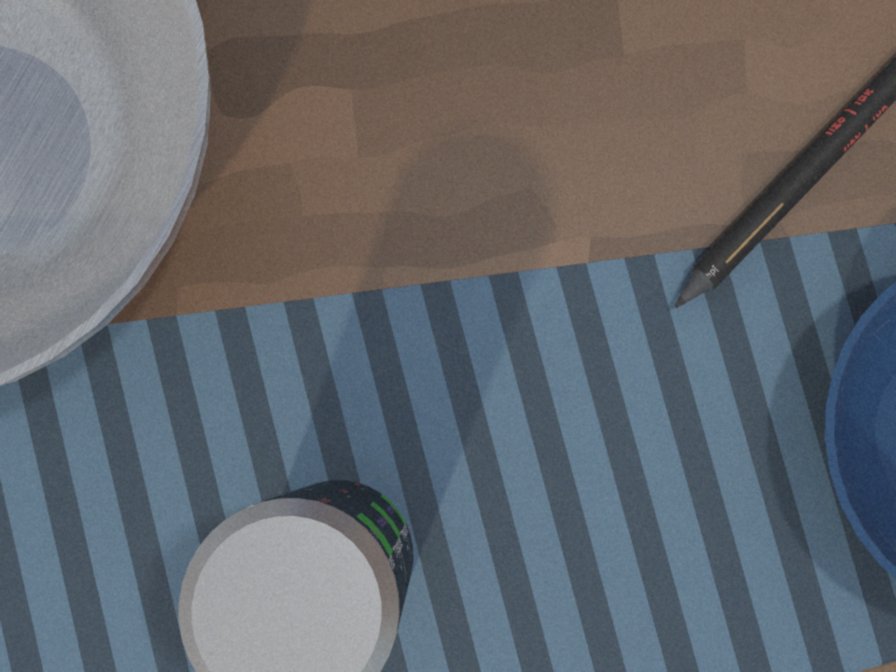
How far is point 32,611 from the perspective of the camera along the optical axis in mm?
397

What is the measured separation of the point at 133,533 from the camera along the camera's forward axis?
40.0 centimetres

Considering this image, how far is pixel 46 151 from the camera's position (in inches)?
16.04

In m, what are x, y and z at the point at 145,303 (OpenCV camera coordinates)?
(-0.110, -0.012, 0.407)

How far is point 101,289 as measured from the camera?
1.243 feet

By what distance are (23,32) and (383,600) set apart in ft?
0.87

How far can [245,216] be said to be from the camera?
0.41 metres

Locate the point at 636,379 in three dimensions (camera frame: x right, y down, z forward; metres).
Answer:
(0.068, 0.016, 0.405)

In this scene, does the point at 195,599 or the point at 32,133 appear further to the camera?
the point at 32,133

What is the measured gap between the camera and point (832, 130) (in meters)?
0.40

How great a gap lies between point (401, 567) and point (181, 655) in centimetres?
13.2

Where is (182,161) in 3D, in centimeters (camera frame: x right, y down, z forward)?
(-8.8, -5.8, 37.4)

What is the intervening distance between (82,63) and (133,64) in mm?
23

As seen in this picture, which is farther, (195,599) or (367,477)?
(367,477)

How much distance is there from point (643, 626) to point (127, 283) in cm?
21.3

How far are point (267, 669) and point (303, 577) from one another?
0.02 m

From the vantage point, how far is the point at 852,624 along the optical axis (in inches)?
15.66

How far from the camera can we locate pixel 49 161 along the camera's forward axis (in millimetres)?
407

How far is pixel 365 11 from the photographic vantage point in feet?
1.37

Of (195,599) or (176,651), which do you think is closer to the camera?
(195,599)

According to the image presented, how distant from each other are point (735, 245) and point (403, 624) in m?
0.18
